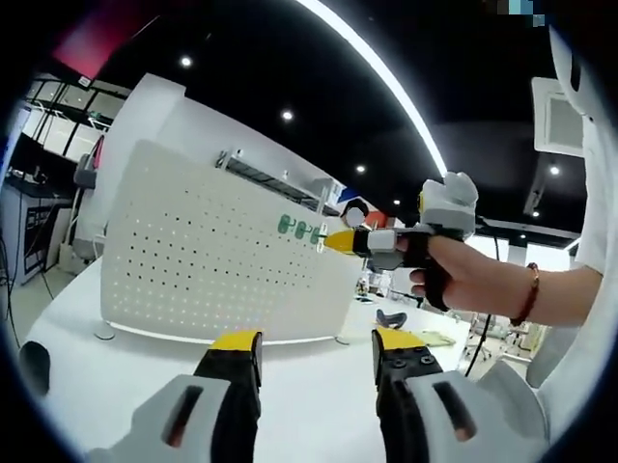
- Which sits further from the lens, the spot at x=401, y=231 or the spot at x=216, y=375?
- the spot at x=401, y=231
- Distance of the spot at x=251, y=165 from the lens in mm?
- 2247 millimeters
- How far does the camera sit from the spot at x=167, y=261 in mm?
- 312 millimeters
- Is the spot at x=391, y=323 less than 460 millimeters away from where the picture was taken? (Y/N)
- N
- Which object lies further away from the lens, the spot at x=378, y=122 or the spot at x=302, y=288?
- the spot at x=378, y=122
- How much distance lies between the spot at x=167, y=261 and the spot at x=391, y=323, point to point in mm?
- 1000 millimeters
